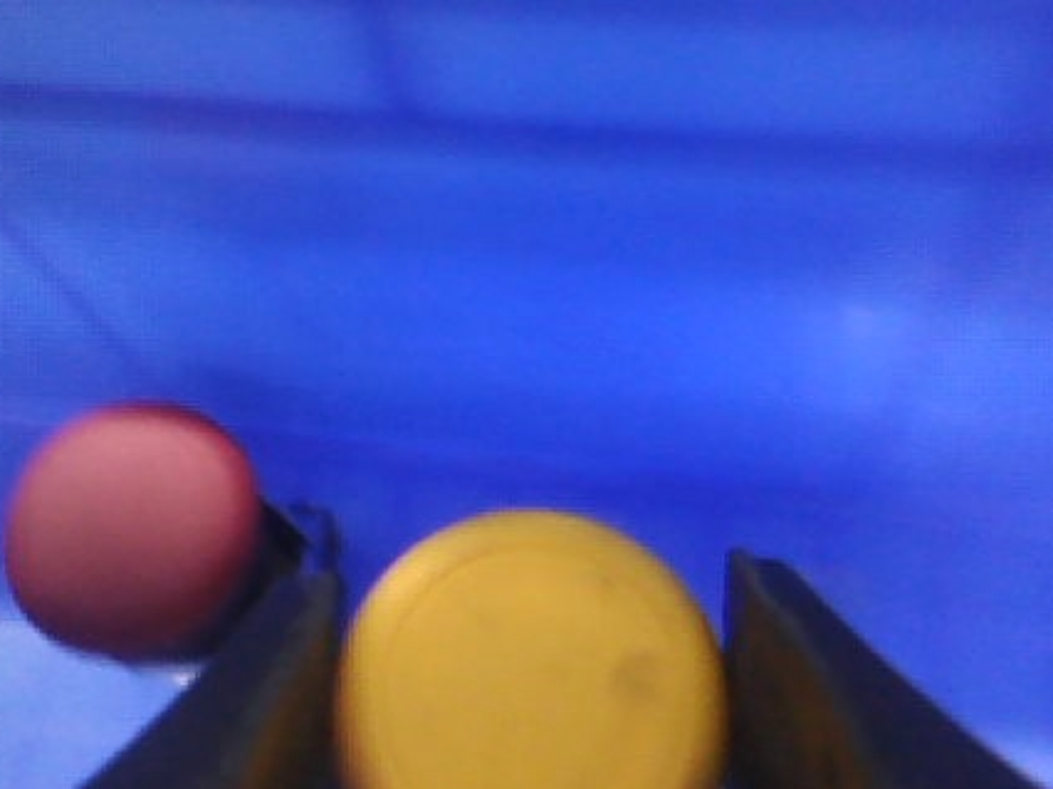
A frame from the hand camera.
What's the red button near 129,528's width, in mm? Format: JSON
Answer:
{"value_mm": 38}
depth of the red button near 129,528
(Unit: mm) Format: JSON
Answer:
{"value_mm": 179}
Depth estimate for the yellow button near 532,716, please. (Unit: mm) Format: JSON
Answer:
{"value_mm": 108}
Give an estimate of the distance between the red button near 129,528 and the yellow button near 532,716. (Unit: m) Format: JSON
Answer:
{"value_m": 0.092}
